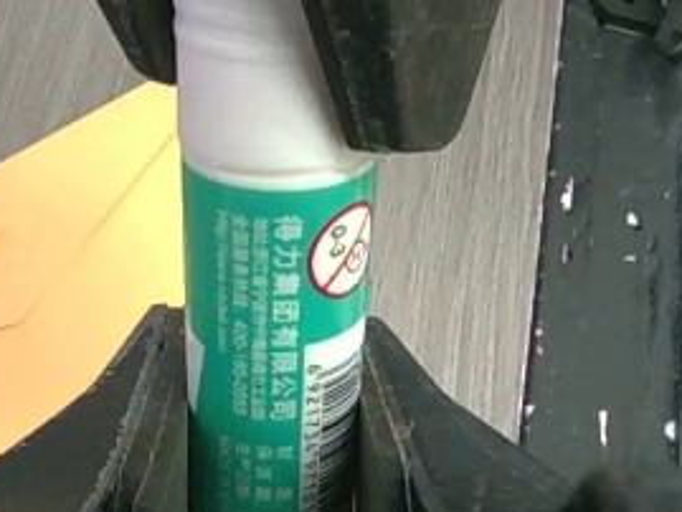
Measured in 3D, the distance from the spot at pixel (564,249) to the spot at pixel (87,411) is 32.6 cm.
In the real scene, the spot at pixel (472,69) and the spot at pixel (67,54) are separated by 33.0 cm, point to point.
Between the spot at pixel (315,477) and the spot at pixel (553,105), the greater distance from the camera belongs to the spot at pixel (553,105).
